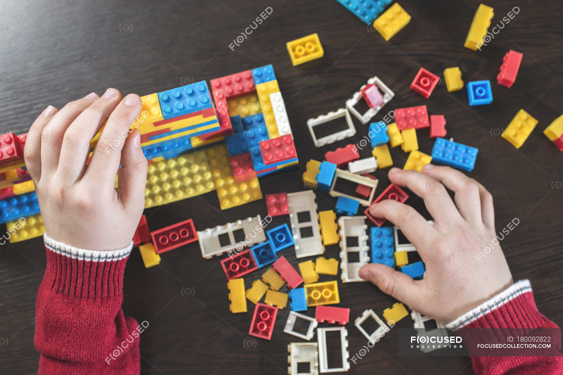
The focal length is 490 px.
### How long is the blue building brick at pixel (185,100) in reality (centimetres)?
Roughly 3.1 cm.

### how long is the thing, the white window frame piece at pixel (230,228)
(in centimetres)
Roughly 4.9 cm.

### depth of the white window frame piece at pixel (230,228)
(in centimetres)
Roughly 37.0 cm.

